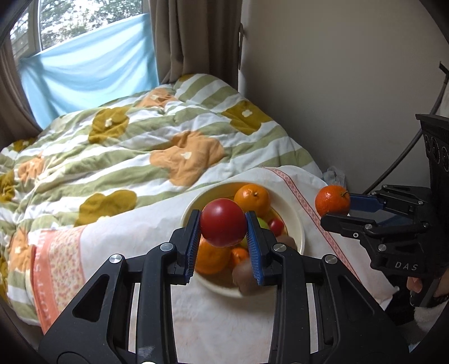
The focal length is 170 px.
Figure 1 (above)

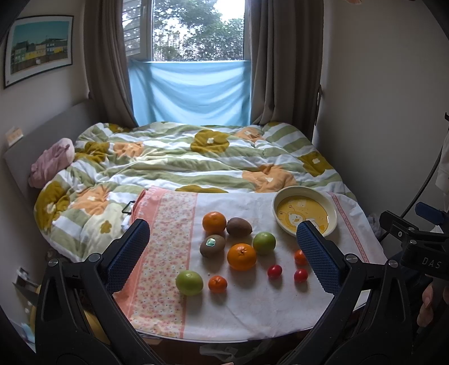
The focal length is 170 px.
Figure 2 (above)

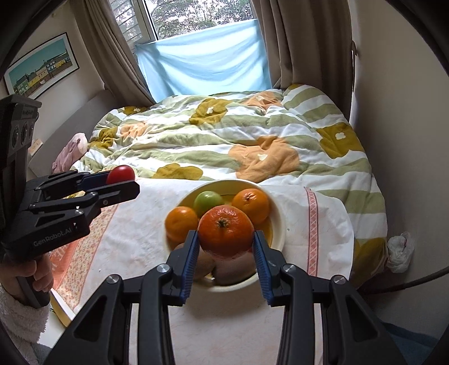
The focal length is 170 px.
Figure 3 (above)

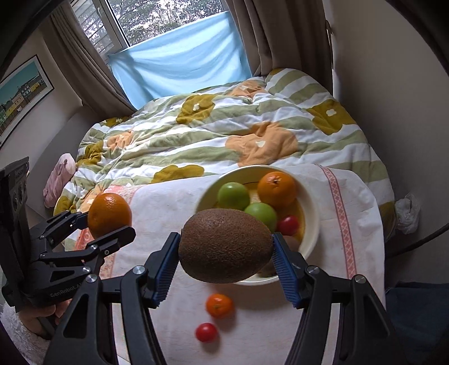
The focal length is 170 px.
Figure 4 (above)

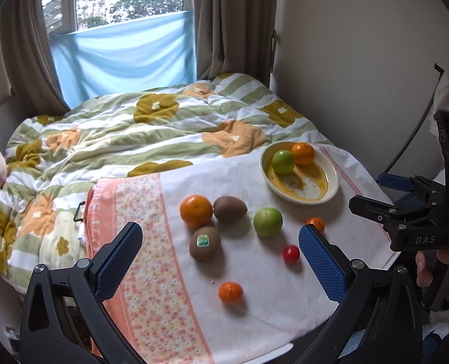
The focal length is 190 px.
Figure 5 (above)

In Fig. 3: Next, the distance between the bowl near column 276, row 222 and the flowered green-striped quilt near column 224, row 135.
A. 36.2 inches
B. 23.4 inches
B.
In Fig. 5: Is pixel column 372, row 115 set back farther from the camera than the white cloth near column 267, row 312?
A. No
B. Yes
B.
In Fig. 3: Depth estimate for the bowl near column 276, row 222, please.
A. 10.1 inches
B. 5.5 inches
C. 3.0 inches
A.
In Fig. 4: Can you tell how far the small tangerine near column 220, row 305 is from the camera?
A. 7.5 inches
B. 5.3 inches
A.
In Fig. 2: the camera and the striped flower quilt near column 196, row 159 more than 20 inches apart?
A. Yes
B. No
A.
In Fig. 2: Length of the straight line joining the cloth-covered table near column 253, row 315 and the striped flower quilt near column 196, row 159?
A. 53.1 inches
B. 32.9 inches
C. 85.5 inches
B.
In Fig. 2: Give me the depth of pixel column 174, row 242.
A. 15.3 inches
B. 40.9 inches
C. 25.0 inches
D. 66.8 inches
A.
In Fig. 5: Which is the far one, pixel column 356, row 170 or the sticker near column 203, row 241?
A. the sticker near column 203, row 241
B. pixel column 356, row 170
B.
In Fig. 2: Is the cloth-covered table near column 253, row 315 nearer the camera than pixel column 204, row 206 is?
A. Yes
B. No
A.
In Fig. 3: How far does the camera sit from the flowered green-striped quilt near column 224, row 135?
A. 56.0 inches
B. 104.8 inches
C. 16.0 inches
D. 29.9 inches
D.
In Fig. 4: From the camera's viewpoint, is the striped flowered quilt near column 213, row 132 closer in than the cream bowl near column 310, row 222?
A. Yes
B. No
B.
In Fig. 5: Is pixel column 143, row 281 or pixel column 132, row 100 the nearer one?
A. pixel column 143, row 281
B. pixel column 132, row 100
A.
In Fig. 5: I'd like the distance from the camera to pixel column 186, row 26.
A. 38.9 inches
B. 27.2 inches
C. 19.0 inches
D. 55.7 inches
A.
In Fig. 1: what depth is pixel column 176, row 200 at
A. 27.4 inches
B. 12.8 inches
B.
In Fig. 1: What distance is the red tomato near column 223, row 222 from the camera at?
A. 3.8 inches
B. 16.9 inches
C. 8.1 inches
A.
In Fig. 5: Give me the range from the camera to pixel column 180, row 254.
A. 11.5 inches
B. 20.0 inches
A.
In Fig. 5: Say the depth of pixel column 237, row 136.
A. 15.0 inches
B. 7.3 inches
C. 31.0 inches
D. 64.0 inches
C.
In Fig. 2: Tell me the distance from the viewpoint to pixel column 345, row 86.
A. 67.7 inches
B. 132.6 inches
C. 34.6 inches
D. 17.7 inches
C.
